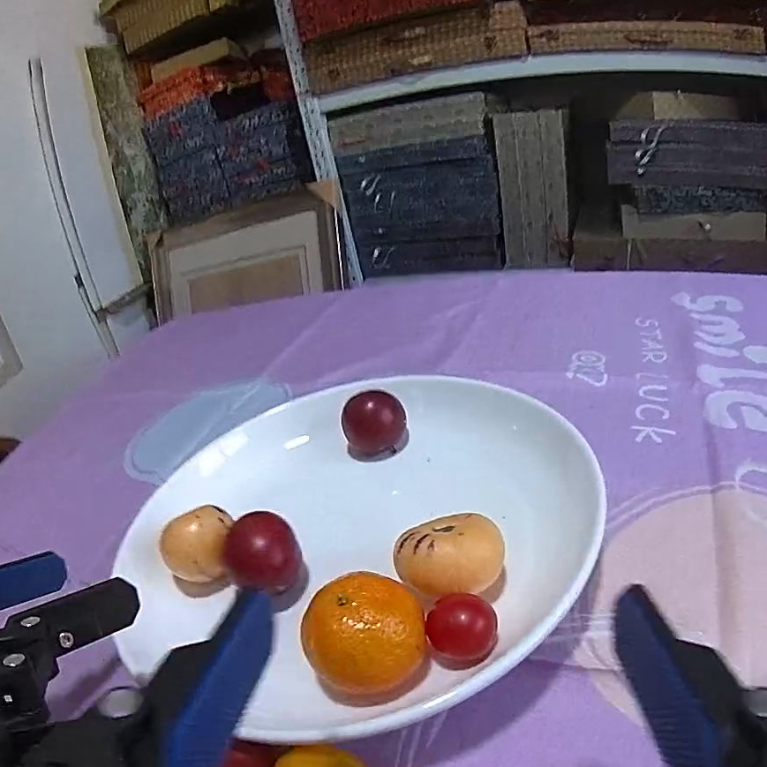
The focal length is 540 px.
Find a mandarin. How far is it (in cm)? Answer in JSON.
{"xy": [364, 635], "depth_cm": 18.5}
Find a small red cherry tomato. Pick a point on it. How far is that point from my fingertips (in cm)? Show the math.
Where the fingertips would meet: at (446, 603), depth ≈ 12.9 cm
Small red cherry tomato: at (462, 627), depth ≈ 19.5 cm
Ahead = object depth - fingertip depth = 19.5 - 12.9 = 6.6 cm
Right of the fingertips ≈ 0.6 cm
Down from the fingertips ≈ 2.8 cm
Straight-line distance = √(ahead² + right² + down²) = √(6.6² + 0.6² + 2.8²) = 7.2 cm
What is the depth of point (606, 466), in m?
0.312
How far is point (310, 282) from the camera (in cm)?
130.4
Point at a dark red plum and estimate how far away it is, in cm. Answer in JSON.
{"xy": [263, 550], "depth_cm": 24.1}
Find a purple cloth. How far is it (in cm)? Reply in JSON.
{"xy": [760, 369], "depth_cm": 36.9}
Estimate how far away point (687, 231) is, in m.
1.071
